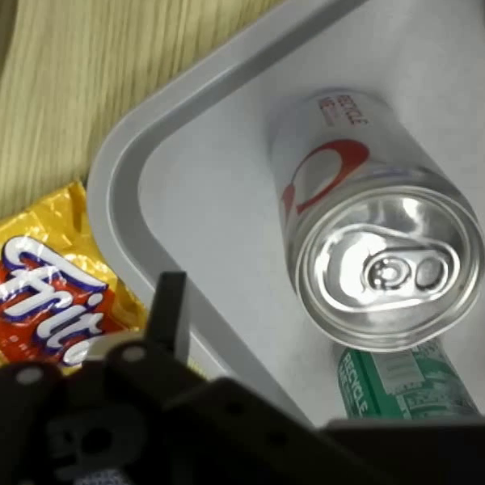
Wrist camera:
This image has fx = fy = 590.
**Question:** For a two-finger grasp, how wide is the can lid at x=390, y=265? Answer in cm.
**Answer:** 5.3 cm

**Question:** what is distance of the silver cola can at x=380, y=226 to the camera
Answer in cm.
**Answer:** 16.0 cm

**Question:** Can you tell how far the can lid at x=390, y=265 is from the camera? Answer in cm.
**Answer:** 16.3 cm

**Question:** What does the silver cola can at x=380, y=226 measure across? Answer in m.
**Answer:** 0.049 m

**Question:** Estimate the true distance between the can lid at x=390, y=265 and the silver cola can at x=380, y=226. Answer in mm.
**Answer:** 12 mm

